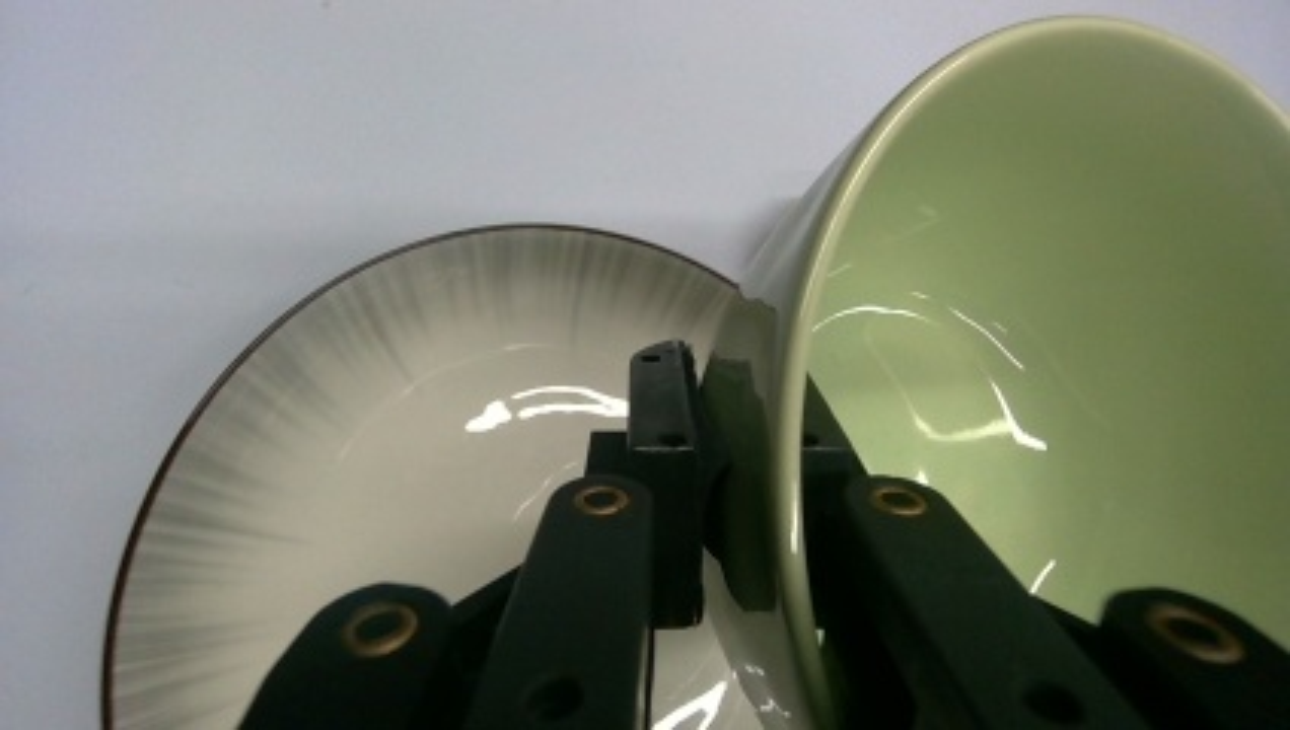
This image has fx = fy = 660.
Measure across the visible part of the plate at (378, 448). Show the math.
Physical size ≈ 15.0 cm
Edge pixels: (113, 610), (692, 262)
Size in the image = sqrt((692 - 113)^2 + (610 - 262)^2) = 676 px
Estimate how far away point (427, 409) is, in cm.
17.1
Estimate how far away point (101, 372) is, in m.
0.157
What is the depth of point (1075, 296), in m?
0.116
